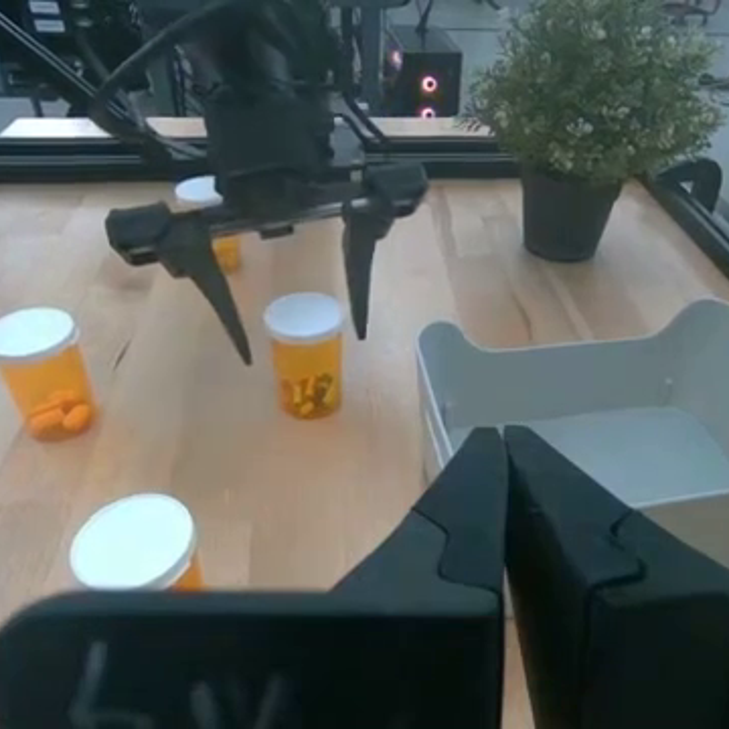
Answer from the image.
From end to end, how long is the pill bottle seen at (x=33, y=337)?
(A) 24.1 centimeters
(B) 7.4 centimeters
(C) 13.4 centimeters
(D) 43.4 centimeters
(B)
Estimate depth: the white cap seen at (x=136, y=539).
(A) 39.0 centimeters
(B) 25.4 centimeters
(B)
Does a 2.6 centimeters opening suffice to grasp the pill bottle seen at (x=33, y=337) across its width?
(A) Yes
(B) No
(B)
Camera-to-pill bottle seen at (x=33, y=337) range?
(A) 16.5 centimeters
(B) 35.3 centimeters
(B)
